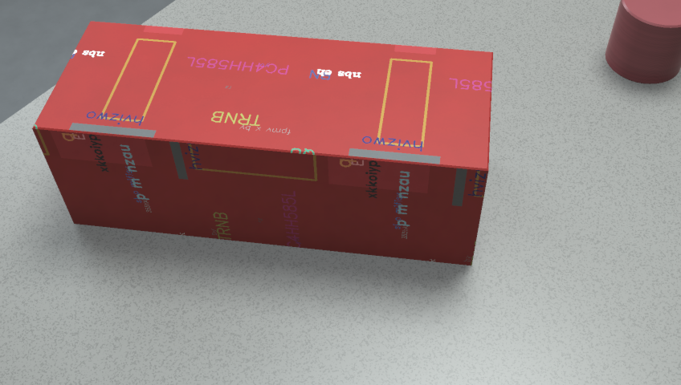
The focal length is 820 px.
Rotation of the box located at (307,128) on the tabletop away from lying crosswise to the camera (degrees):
8 degrees
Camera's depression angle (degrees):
50 degrees
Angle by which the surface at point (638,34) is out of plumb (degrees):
0 degrees
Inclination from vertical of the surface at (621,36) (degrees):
0 degrees
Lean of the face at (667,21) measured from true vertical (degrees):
89 degrees
